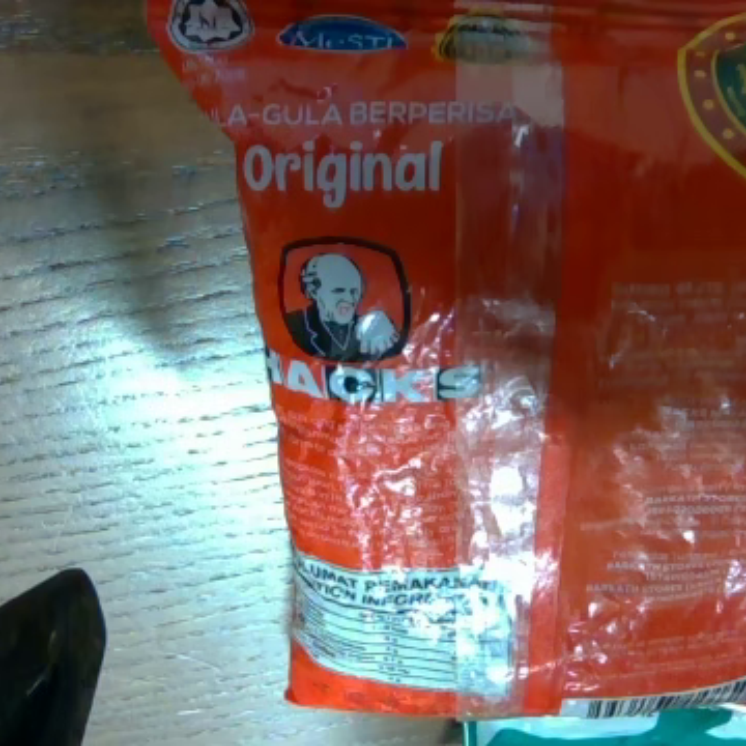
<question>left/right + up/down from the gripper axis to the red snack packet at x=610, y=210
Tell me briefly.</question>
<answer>Go 0.022 m to the right and 0.055 m up.</answer>
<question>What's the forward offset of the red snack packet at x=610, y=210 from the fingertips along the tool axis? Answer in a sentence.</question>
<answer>The approach-axis offset between the TCP and the red snack packet at x=610, y=210 is 0.008 m.</answer>
